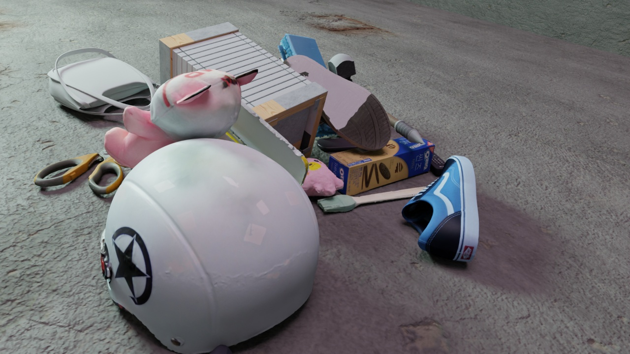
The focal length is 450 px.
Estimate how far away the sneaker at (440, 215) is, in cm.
69.0
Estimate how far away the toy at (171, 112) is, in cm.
58.8
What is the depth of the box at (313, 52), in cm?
95.7
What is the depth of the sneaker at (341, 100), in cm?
81.8
